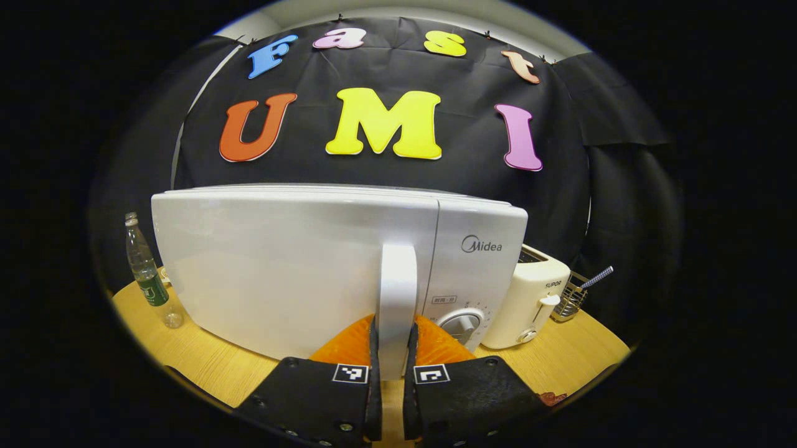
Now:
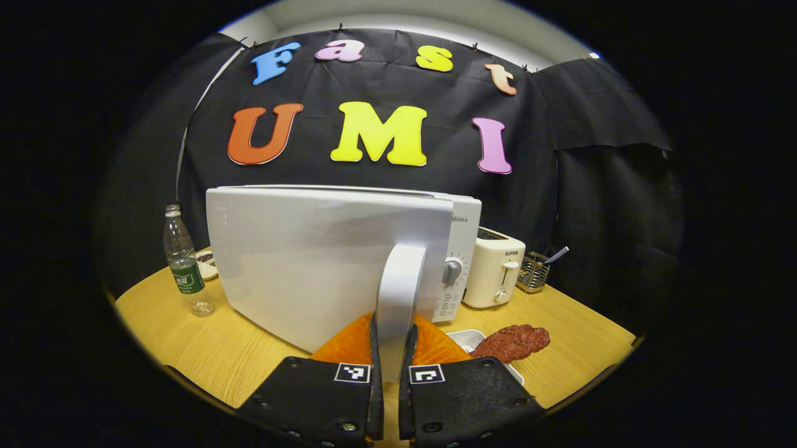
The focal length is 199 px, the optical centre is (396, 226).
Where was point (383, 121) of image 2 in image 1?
[388, 107]
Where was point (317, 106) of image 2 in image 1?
[313, 95]
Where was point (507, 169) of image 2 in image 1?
[537, 165]
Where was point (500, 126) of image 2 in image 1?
[527, 115]
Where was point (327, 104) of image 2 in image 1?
[324, 92]
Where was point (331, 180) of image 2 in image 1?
[327, 178]
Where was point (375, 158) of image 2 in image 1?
[378, 150]
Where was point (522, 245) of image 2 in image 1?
[566, 270]
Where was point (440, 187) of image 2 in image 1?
[457, 185]
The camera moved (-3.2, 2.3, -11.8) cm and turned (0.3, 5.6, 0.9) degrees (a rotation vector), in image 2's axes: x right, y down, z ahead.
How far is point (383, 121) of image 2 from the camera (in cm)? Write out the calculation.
Same point in image 1: (388, 107)
Lens distortion: too large to triangulate
Depth by eye ≈ 61.9 cm
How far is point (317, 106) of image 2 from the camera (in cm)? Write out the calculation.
Same point in image 1: (313, 95)
Lens distortion: too large to triangulate
Depth by eye ≈ 56.0 cm
